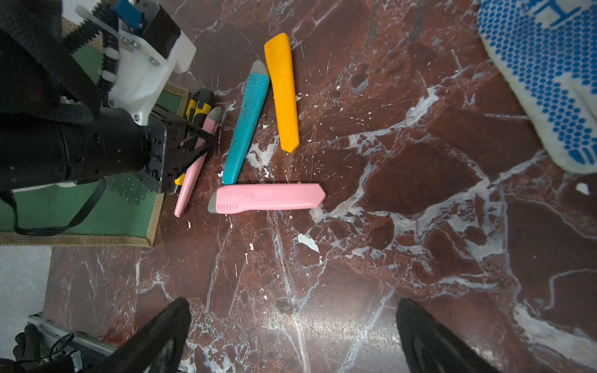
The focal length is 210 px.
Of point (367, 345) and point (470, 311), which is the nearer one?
point (470, 311)

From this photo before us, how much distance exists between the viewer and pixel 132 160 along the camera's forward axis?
193 millimetres

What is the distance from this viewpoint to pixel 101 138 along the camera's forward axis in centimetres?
16.8

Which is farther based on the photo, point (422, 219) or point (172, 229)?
point (172, 229)

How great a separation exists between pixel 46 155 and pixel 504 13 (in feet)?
1.159

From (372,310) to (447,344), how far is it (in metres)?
0.135

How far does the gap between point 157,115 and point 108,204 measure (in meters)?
0.190

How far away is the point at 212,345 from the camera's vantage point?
0.262m

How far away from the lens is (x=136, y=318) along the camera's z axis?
338mm

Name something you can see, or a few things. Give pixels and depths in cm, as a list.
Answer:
- wide pink knife [268, 197]: 24.0 cm

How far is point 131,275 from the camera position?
14.18 inches

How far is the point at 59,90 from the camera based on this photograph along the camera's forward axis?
0.441 ft

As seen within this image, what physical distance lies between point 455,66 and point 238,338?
1.118ft

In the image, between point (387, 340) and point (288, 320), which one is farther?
point (288, 320)

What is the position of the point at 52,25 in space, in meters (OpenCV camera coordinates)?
(-0.128, -0.081, 0.113)

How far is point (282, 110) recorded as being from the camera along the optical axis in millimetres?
250

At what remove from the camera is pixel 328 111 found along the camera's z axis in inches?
9.22

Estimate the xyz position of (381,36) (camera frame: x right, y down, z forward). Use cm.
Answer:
(9.4, -14.7, 21.8)
